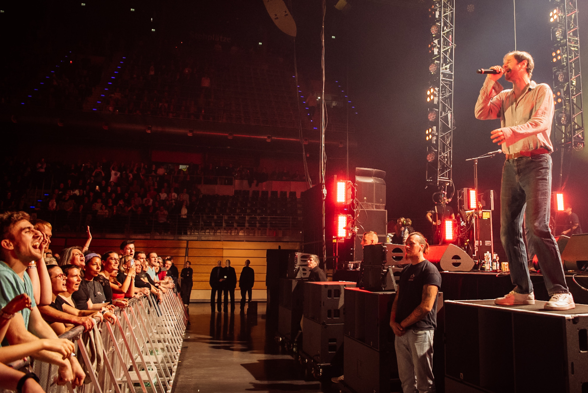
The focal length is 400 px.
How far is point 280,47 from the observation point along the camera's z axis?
21875mm

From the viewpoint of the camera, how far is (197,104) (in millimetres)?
18594

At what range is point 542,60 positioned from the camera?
10.8 meters

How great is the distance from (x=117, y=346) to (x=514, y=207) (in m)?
3.24

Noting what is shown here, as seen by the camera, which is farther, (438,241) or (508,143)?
(438,241)

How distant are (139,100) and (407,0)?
1207 cm

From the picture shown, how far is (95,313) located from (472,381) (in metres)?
2.75

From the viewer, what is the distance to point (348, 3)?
1670cm

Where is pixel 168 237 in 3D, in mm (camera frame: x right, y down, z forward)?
(-4758, 1568, 15172)

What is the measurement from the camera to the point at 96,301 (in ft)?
13.8

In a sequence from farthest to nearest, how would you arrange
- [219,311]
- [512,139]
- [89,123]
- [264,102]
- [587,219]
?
[264,102] → [89,123] → [219,311] → [587,219] → [512,139]

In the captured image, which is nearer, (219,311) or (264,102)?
(219,311)

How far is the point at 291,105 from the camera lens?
19703 mm

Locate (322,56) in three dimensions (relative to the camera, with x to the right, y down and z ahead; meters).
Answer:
(0.57, -2.82, 8.09)

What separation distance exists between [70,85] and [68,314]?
1773 centimetres

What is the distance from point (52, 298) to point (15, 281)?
3.78 feet

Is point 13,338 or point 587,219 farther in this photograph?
point 587,219

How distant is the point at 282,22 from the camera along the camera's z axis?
527 inches

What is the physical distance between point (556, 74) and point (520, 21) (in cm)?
179

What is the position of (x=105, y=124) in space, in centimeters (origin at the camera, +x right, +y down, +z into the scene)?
(-760, -290, 1617)

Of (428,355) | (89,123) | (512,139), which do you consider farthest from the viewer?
(89,123)

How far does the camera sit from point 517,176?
8.87 feet

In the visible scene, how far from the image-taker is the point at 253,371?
18.3 ft
